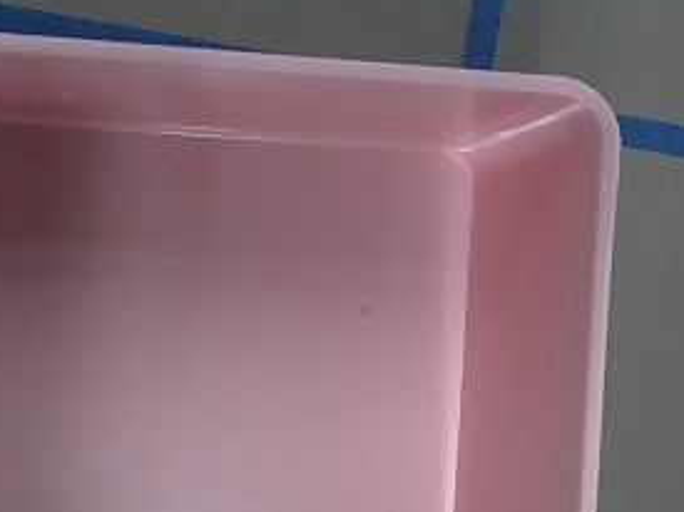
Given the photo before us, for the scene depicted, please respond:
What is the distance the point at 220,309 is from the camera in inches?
14.01

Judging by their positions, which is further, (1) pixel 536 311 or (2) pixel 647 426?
(2) pixel 647 426

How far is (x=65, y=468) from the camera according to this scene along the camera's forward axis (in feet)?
1.155

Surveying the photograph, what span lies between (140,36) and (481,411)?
0.506 feet

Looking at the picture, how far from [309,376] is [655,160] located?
131 millimetres

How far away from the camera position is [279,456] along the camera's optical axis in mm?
359

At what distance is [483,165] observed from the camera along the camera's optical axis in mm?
355

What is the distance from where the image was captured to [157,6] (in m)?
0.352

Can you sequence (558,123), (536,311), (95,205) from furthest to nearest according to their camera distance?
1. (95,205)
2. (536,311)
3. (558,123)

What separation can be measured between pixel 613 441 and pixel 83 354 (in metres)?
0.171

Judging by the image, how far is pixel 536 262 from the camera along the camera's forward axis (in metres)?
0.307

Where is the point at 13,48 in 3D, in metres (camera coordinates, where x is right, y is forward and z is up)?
(-0.072, 0.253, 0.046)

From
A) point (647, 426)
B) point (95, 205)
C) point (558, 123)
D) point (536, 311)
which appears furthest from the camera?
point (647, 426)

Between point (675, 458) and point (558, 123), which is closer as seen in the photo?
point (558, 123)

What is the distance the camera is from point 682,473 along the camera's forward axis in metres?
0.376

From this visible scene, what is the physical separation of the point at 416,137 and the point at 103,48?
0.383ft

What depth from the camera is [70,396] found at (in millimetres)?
352

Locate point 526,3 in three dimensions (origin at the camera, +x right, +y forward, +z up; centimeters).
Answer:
(5.8, 36.4, 8.0)

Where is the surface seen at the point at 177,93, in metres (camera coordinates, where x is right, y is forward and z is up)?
(-0.042, 0.294, 0.042)

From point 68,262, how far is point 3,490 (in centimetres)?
7.2

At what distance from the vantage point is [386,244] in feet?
1.184

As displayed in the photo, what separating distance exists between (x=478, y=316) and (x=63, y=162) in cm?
13.5

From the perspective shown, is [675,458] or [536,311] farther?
[675,458]
